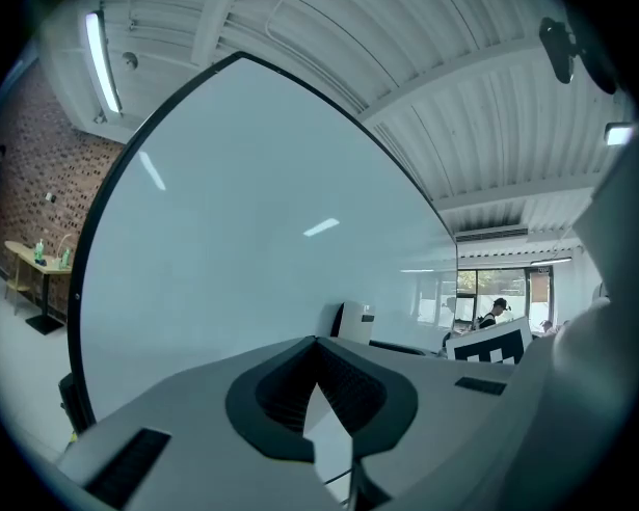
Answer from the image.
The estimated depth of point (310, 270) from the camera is 0.216 m.
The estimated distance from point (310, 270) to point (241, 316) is 0.105 m.
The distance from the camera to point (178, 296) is 0.126 m.
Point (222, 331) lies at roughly 0.148 m from the camera.
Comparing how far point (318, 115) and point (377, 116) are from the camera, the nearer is point (318, 115).
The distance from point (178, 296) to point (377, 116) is 1.641 m.
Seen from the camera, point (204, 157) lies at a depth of 0.143 m.
